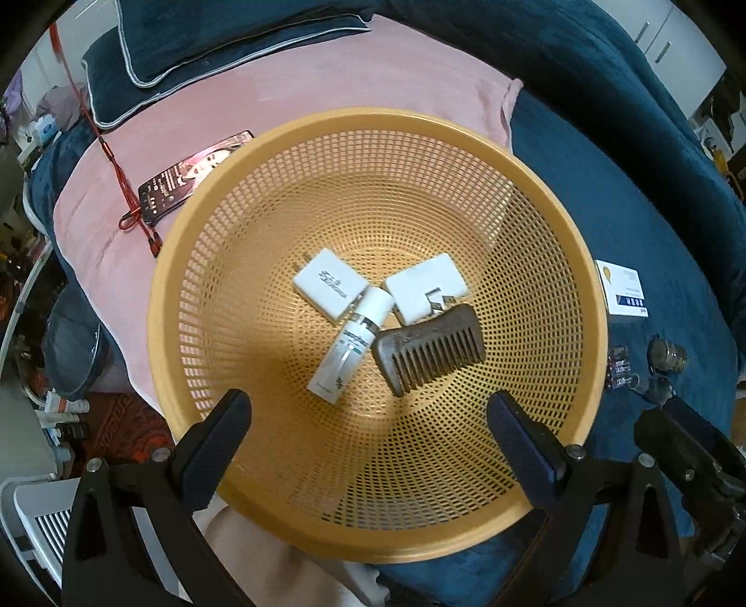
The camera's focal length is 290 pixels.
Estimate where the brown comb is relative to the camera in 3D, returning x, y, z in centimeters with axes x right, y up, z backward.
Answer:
(3.3, -3.3, -21.8)
